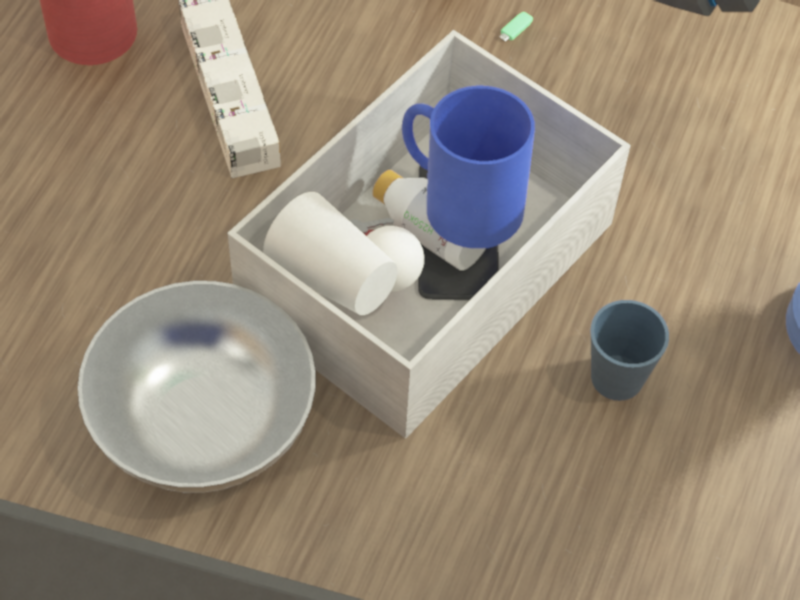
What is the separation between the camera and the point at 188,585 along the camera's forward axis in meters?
0.83

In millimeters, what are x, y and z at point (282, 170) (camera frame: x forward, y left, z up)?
(1568, 112, 123)

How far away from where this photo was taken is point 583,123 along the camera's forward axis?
1.46 metres

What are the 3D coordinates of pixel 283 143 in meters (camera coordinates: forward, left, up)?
(1.585, 0.112, 0.150)

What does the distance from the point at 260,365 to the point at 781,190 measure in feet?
1.74

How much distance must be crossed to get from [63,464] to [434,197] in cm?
38.9

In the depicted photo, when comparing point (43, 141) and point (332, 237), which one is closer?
point (332, 237)

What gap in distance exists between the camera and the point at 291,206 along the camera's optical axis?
137.4cm

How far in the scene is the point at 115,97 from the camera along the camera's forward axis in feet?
5.28

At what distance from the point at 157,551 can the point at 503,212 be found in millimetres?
669

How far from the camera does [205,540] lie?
136.4 centimetres

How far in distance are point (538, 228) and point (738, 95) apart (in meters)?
0.27

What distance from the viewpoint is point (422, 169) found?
1.56m

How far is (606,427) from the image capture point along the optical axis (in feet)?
4.69

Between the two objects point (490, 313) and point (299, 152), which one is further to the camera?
point (299, 152)

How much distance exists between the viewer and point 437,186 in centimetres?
140.6

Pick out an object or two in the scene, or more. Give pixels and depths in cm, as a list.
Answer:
- box (230,86): 157.1 cm
- plug (515,26): 166.4 cm

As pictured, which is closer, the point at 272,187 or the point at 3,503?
the point at 3,503
